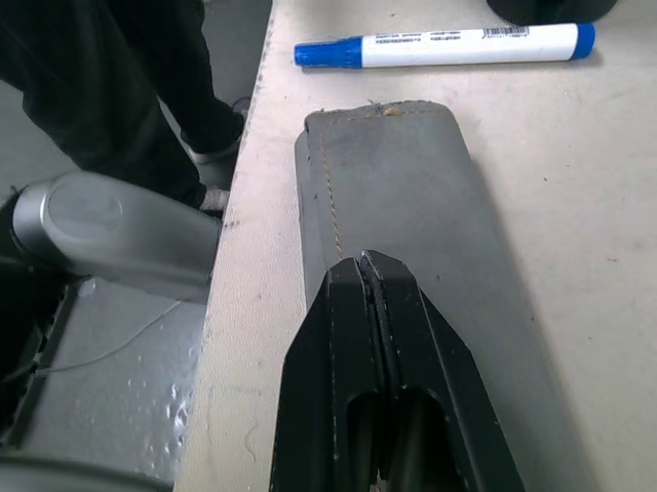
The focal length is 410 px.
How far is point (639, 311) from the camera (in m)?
0.121
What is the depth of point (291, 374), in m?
0.061
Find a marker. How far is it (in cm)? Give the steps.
Position in the image: (559, 41)
Opposite edges: (294, 55), (595, 40)
Size in the image = √((595 − 294)² + (55 − 40)²) = 301 px
Physical size ≈ 12.7 cm
Depth = focal length × physical size ÷ size in the image = 410 × 12.7 ÷ 301 = 17.3 cm
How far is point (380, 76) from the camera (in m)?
0.185
